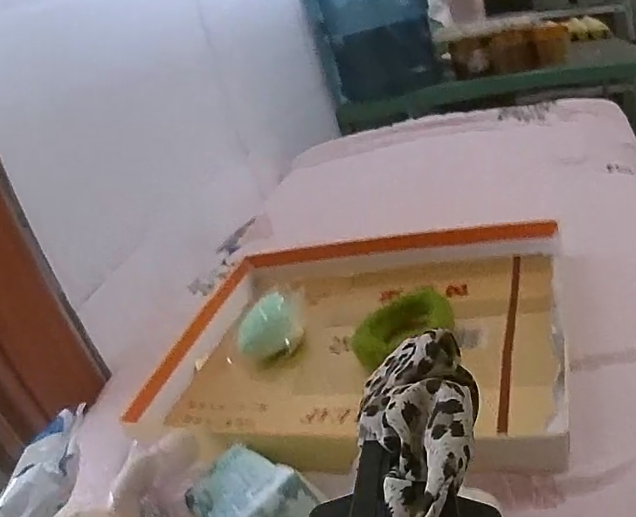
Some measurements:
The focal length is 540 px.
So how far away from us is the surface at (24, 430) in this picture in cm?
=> In this image, the depth of the surface at (24, 430) is roughly 45.2 cm.
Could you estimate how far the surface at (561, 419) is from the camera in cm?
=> Measured from the camera, the surface at (561, 419) is 25.3 cm away.
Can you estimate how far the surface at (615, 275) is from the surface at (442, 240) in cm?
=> The surface at (442, 240) and the surface at (615, 275) are 14.9 cm apart.
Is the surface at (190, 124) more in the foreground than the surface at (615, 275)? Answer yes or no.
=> no
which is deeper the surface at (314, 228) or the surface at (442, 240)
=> Of the surface at (314, 228) and the surface at (442, 240), the one farther from the camera is the surface at (314, 228).
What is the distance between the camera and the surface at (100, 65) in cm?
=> The camera is separated from the surface at (100, 65) by 55.7 cm.
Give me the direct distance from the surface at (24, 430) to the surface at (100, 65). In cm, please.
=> The estimated distance from the surface at (100, 65) to the surface at (24, 430) is 39.3 cm.
